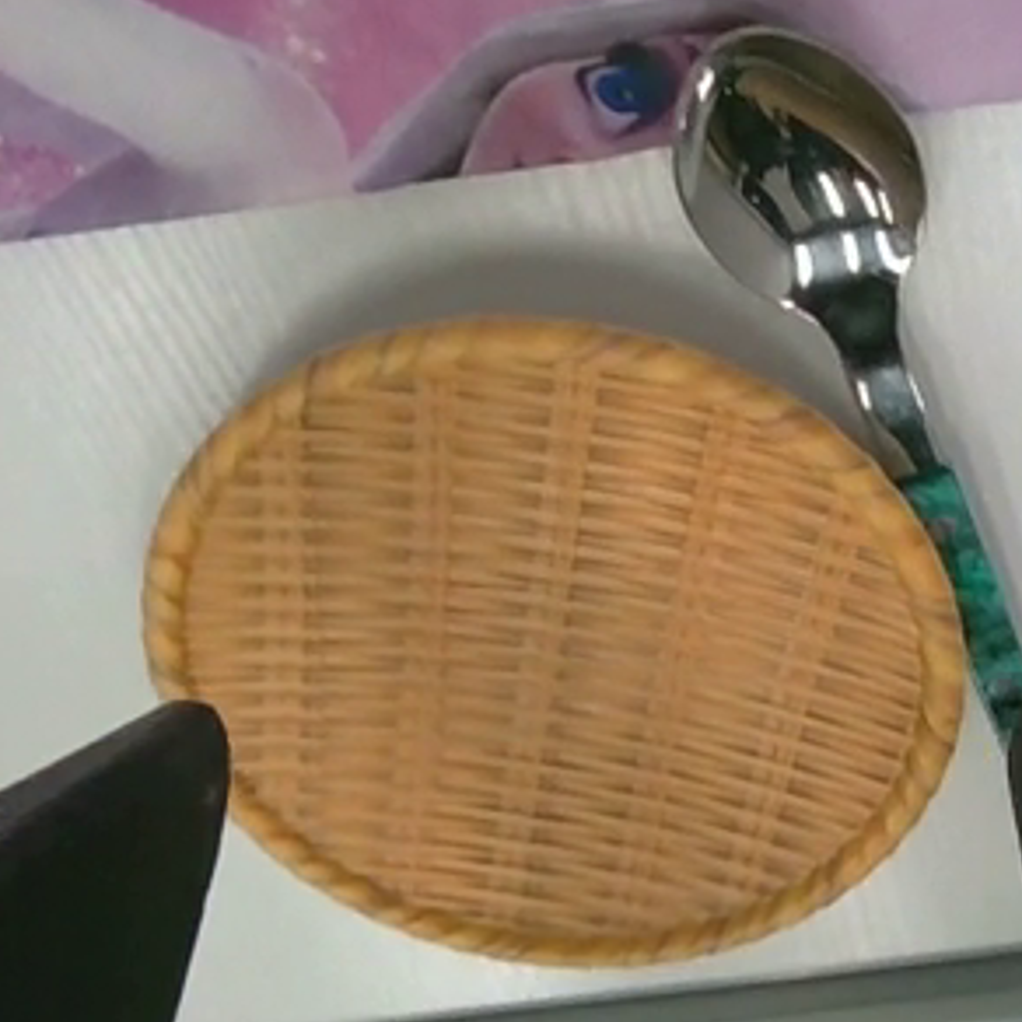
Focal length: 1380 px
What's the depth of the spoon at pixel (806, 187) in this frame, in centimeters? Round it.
approximately 23 cm
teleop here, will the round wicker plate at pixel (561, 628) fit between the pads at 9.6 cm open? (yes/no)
no
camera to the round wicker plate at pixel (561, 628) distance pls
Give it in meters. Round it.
approximately 0.31 m
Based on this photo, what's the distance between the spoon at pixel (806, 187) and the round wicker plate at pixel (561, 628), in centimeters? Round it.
approximately 12 cm
